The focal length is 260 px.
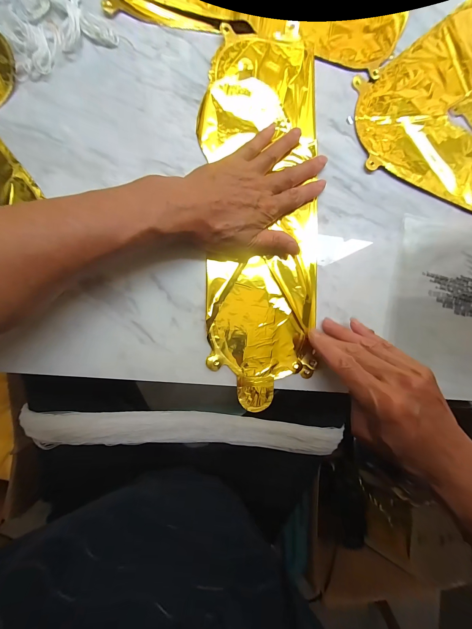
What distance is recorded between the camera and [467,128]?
34.0cm

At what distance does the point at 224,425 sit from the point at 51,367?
1.023ft

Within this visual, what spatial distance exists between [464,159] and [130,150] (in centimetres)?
41.5

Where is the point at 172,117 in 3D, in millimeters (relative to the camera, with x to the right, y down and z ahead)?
(-71, -220, 285)

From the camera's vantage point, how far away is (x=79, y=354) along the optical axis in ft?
0.830

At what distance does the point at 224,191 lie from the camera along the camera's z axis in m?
0.247

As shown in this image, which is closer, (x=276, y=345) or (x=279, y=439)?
(x=276, y=345)

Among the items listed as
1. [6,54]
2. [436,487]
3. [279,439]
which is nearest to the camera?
[436,487]

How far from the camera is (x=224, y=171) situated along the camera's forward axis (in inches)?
10.24

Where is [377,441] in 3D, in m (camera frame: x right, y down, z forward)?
(0.120, 0.108, 0.217)

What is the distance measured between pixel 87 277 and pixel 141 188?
0.104 meters

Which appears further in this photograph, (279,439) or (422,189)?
(279,439)

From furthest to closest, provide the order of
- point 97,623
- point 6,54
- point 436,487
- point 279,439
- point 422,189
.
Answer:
point 279,439
point 422,189
point 6,54
point 436,487
point 97,623

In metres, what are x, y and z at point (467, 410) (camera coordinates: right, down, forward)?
(0.589, 0.245, 0.649)

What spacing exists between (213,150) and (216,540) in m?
0.426

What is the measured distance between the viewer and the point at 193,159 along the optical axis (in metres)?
0.287

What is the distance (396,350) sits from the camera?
0.820ft

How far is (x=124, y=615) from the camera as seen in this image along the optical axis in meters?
0.178

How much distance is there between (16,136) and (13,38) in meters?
0.099

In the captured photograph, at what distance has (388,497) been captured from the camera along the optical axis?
0.674m

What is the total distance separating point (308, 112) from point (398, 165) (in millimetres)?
128

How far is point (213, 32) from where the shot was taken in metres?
0.291

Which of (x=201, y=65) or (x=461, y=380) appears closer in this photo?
(x=201, y=65)
